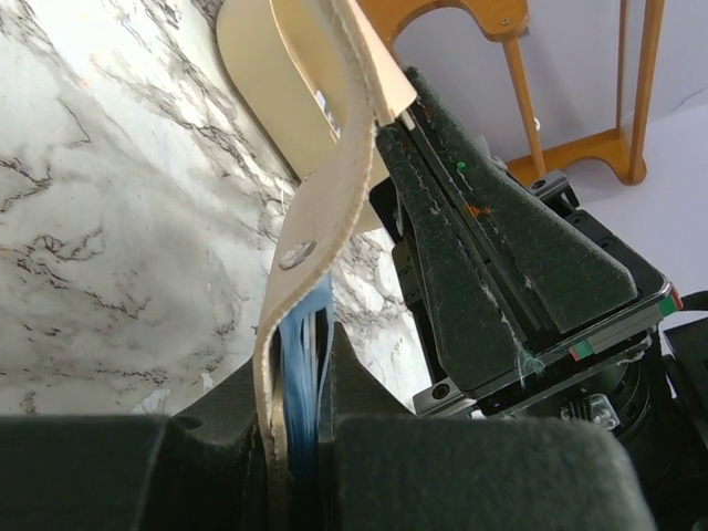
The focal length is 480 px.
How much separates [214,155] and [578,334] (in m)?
0.195

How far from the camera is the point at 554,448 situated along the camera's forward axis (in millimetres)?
33

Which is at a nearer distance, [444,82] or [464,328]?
[464,328]

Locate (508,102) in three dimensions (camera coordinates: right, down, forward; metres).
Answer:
(0.237, -0.251, 0.749)

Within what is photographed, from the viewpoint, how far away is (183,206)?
217 mm

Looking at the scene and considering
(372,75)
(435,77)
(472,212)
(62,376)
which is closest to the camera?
(372,75)

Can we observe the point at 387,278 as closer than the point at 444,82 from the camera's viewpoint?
Yes

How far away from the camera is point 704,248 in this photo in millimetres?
737

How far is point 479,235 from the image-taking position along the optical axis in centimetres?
11.4

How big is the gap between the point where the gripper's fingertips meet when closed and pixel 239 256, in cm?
11.3

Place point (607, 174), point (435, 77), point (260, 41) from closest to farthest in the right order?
1. point (260, 41)
2. point (435, 77)
3. point (607, 174)

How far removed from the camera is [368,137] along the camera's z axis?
7.3 centimetres

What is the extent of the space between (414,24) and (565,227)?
1.975 feet

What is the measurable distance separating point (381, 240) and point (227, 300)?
0.255 metres

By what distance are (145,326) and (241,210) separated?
0.322 feet

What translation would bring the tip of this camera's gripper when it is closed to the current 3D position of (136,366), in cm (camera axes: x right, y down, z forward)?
(-6.7, 1.7, 2.5)

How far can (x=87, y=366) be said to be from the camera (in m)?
0.155

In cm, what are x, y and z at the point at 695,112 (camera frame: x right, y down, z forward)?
(57.2, -25.8, 82.6)

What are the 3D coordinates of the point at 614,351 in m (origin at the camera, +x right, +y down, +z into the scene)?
(0.071, 0.023, 0.132)

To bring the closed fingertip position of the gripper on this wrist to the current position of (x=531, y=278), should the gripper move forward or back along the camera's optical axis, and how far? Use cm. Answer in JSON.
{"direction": "back", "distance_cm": 2.9}

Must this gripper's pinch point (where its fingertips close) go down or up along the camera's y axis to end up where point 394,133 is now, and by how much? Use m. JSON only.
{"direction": "up", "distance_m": 0.049}

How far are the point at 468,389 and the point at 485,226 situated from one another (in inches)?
1.91

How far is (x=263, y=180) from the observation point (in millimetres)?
291

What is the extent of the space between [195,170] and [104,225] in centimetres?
6.6

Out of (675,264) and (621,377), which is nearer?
(621,377)

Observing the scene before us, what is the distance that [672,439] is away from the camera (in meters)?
0.194

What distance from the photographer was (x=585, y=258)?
117mm
